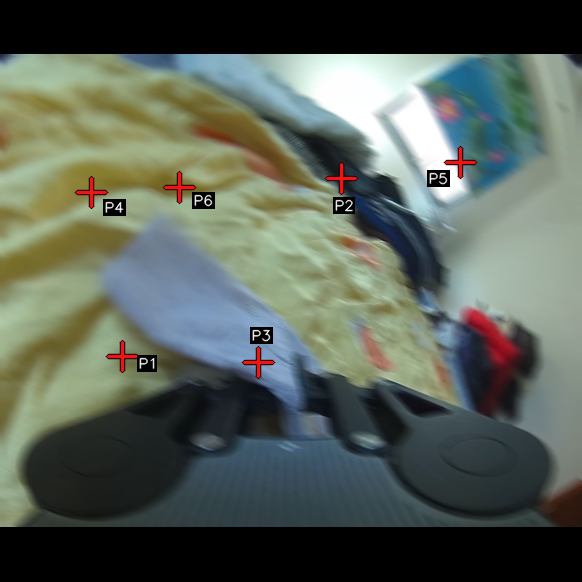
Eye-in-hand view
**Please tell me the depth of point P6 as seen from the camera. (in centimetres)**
Measured from the camera, point P6 is 18.0 cm away.

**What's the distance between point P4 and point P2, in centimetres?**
The 3D distance between point P4 and point P2 comes to 72.1 cm.

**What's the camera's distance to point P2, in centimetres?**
Point P2 sits 72.1 cm from the camera.

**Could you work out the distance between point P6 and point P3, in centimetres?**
The distance of point P6 from point P3 is about 15.1 cm.

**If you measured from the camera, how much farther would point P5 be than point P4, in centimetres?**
Relative to point P4, point P5 is further back by 161.9 cm.

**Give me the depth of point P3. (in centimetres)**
The camera sees point P3 at a depth of 9.8 cm.

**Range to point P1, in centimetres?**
From the lens, point P1 is about 9.4 cm away.

